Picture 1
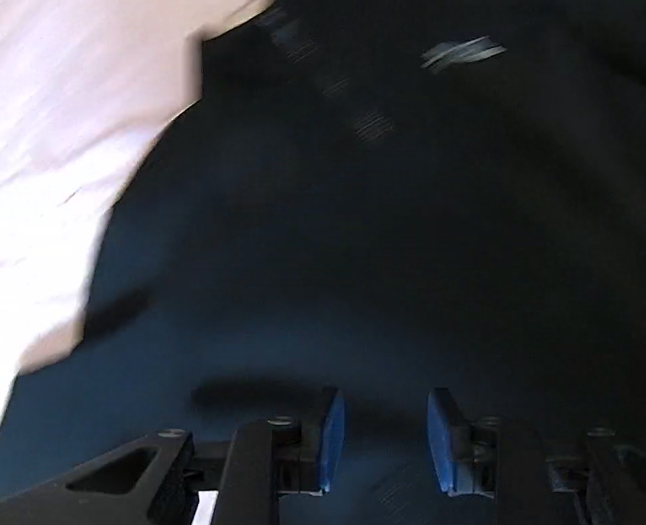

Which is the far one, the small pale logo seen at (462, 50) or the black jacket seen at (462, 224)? small pale logo
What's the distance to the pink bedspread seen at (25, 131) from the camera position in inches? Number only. 20.8
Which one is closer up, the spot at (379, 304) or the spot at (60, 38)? spot at (379, 304)
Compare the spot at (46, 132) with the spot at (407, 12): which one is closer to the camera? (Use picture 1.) spot at (407, 12)
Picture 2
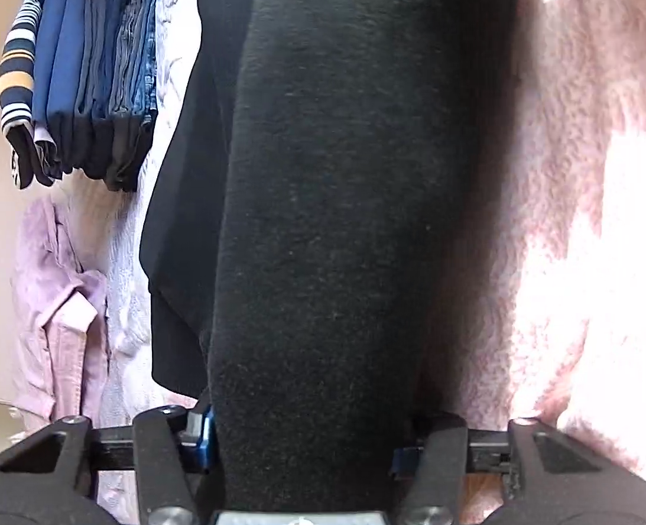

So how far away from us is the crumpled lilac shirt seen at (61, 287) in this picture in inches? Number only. 33.0
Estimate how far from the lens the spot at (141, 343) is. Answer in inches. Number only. 25.6
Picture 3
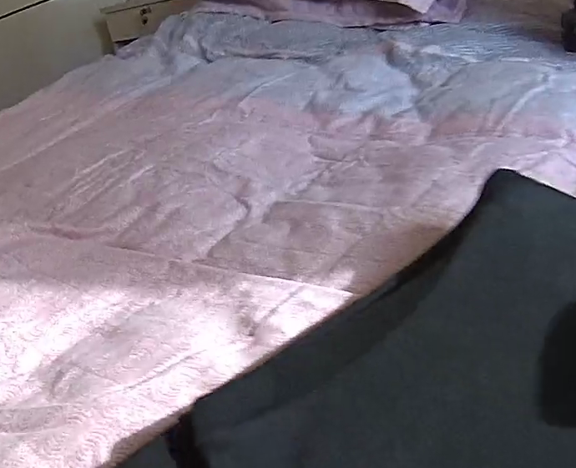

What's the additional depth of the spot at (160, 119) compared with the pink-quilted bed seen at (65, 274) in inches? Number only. 14.6
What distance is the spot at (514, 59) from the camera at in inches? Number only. 34.7
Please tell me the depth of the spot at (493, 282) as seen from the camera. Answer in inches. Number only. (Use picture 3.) 12.6
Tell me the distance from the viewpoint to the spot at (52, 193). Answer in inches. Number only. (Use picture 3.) 30.4
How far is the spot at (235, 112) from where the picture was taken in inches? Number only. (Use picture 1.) 14.5
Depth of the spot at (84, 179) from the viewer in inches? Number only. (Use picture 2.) 36.7
